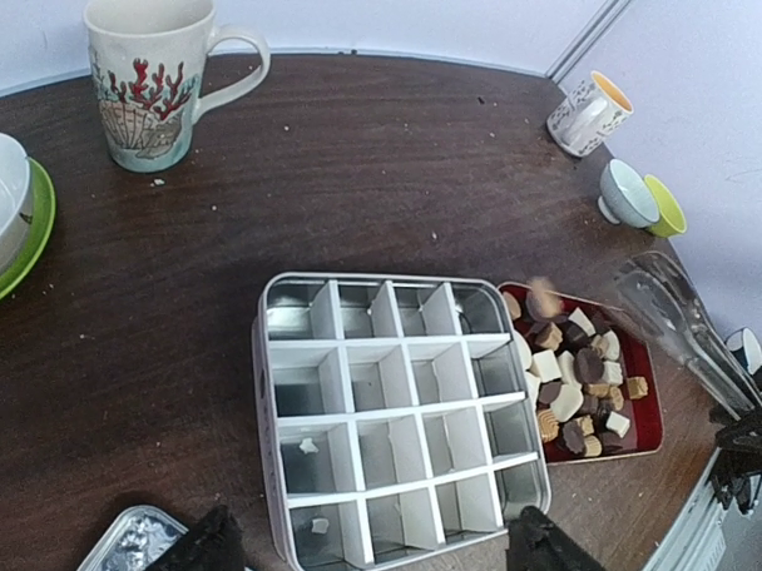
Pushed sideways the long way to the frame's border, which border does the green saucer @ (x=30, y=256) hit, right or left? Return JSON.
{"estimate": "right"}

Where should a robot be, left or right of the green saucer @ (x=30, y=256), to pull it away from the side edge of the picture it's nearest? Return JSON.
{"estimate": "right"}

